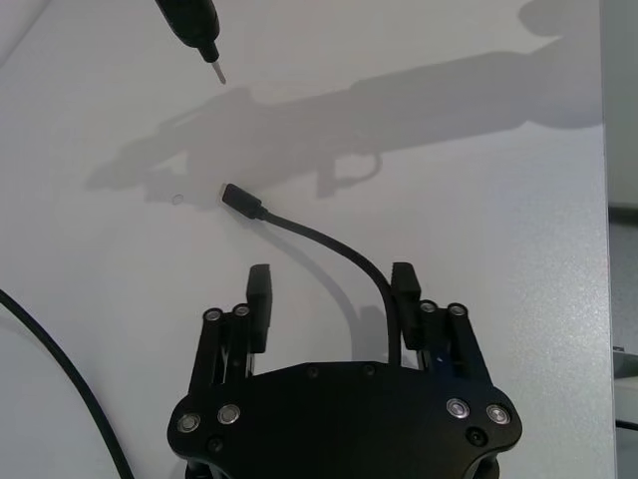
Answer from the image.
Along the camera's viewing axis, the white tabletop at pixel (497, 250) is 230mm out.
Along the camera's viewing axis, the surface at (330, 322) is 230mm out.
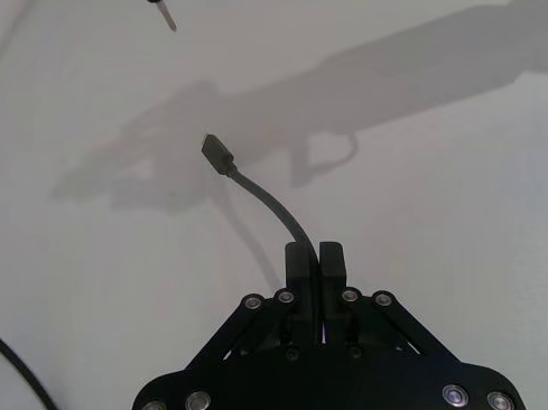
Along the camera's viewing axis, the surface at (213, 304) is 261mm out.
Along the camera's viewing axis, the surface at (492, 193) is 237mm out.
